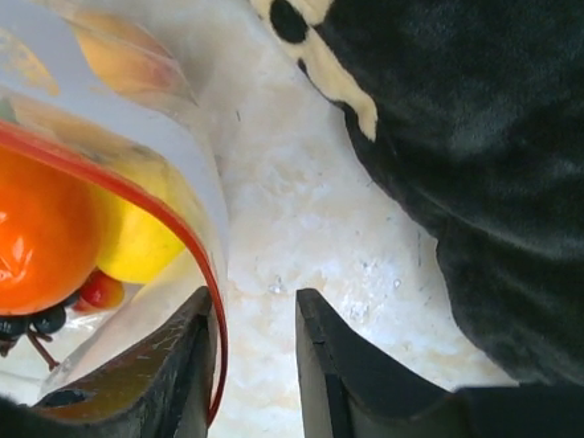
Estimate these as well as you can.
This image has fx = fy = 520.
Is the spot at 105,376 further away from the camera than the spot at 186,65?
Answer: no
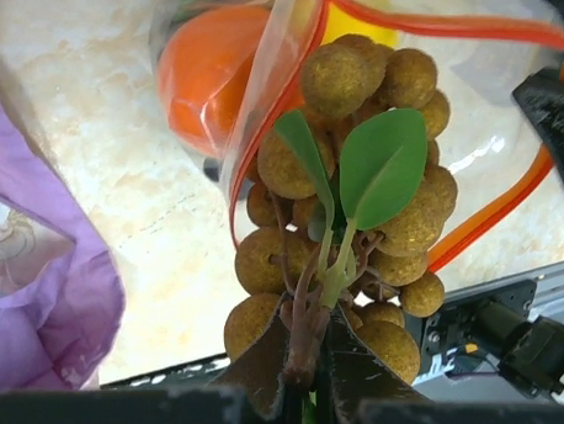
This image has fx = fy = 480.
Is the spot at 304,234 further away from the camera than the spot at 223,255?
Answer: no
